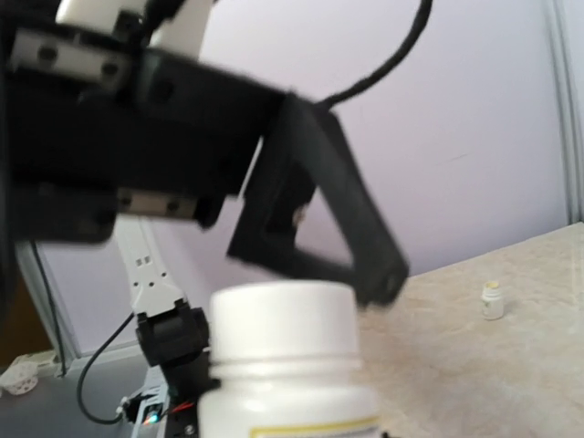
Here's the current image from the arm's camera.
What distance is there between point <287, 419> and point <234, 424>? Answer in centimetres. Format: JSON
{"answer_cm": 1.0}

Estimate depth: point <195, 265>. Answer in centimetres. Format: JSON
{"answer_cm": 78.8}

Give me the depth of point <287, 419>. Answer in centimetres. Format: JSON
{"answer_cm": 7.1}

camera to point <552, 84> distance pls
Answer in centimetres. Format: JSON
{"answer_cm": 81.8}

